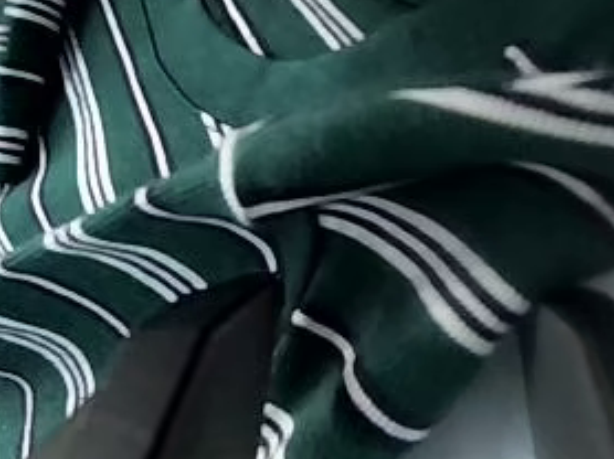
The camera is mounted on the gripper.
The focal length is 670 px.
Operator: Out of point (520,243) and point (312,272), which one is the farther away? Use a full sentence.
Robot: Of point (520,243) and point (312,272), the one sitting further away is point (312,272).
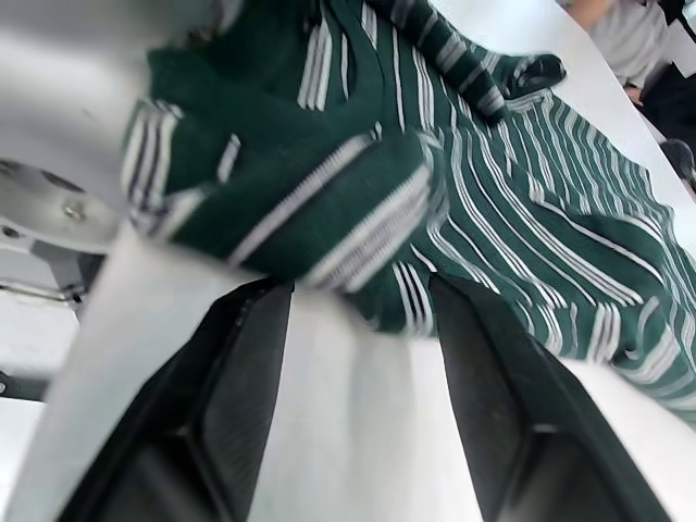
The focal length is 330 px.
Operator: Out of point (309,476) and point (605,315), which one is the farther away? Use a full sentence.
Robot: Of point (309,476) and point (605,315), the one sitting further away is point (605,315).
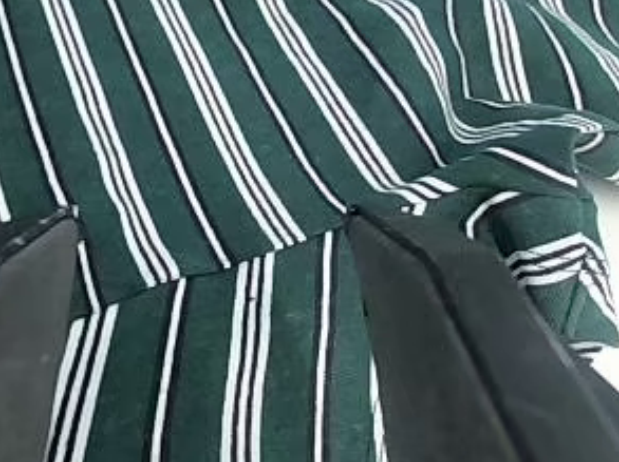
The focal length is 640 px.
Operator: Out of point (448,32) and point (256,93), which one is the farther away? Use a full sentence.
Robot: Of point (448,32) and point (256,93), the one sitting further away is point (448,32).
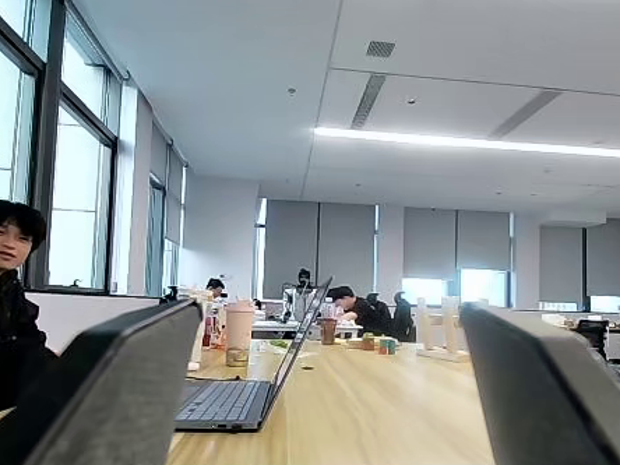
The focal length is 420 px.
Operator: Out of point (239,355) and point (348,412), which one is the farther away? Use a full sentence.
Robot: Of point (239,355) and point (348,412), the one sitting further away is point (239,355).
